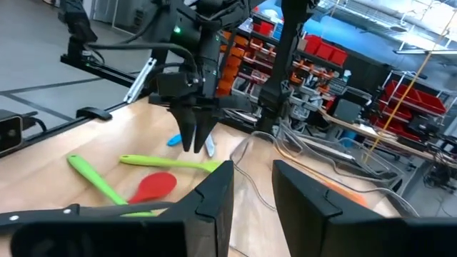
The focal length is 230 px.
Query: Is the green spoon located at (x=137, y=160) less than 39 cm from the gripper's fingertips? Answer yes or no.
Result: yes
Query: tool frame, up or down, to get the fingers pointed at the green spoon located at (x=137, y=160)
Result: down
